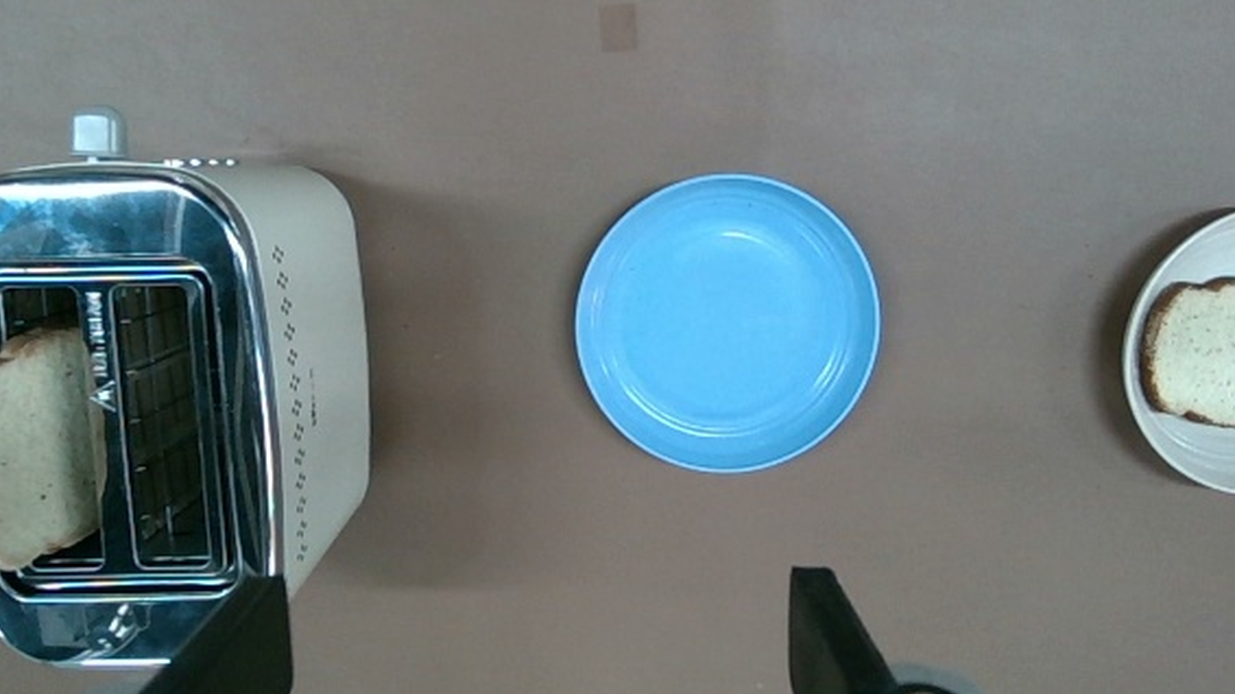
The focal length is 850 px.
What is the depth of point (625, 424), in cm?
56.3
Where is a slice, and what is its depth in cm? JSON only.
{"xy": [16, 446], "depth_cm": 37.8}
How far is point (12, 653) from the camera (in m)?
0.609
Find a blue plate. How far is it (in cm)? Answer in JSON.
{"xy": [729, 317], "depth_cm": 56.4}
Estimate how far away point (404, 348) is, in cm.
57.7
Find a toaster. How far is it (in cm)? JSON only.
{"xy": [206, 278], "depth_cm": 38.8}
